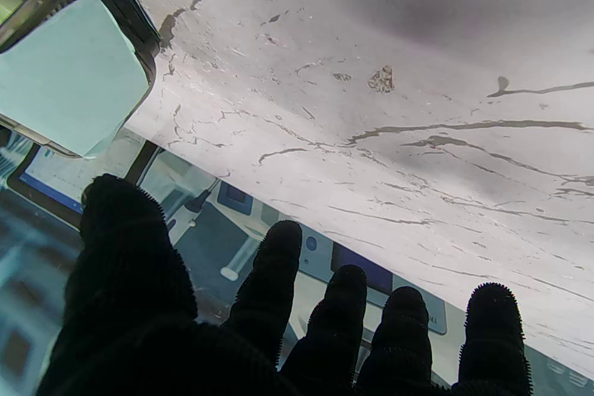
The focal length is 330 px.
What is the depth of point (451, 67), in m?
0.10
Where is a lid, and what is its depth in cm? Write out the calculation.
Pixel: (60, 68)
Opposite edges: (11, 130), (116, 20)
Size in pixels = sqrt((116 - 11)^2 + (130 - 20)^2) = 152 px
Physical size ≈ 6.5 cm
Depth = focal length * physical size / size in pixels = 330 * 6.5 / 152 = 14.1 cm
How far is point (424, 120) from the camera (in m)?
0.13
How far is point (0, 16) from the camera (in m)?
0.26
